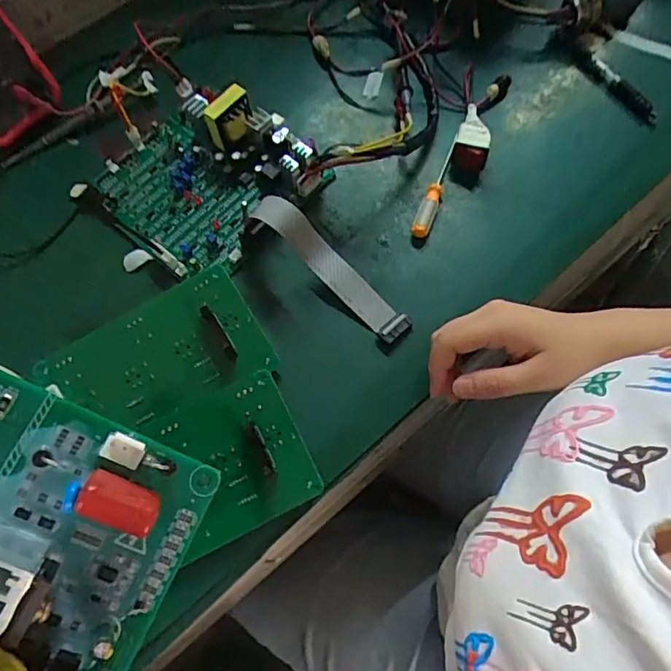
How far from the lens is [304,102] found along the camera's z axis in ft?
1.715

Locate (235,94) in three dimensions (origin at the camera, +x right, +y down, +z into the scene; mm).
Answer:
(-87, -210, 454)

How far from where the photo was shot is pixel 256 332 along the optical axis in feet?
1.379

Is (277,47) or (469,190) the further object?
(277,47)

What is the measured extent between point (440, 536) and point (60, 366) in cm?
42.4

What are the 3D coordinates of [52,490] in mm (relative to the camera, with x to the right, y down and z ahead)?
(-86, 47, 159)

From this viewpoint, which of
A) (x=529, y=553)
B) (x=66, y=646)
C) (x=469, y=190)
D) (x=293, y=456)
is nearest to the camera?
(x=66, y=646)

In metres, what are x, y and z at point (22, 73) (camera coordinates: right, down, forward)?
(-0.293, -0.245, 0.487)

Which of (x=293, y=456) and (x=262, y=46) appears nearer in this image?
(x=293, y=456)

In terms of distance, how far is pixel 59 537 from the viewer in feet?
0.516

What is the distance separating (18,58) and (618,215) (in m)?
0.571

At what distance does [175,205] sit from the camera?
0.476m

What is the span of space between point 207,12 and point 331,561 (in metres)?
0.582

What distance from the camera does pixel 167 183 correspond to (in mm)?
482

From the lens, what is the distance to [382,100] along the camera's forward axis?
500 mm

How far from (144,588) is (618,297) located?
2.627 ft

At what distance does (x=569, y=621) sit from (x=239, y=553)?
23.9 centimetres

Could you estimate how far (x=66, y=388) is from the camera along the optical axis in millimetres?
398

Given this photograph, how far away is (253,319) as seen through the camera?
0.420 m

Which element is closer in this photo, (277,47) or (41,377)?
(41,377)

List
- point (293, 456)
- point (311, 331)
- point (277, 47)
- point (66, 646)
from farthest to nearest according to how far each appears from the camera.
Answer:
point (277, 47) → point (311, 331) → point (293, 456) → point (66, 646)

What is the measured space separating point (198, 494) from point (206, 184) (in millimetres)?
367

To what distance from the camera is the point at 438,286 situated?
1.456 ft
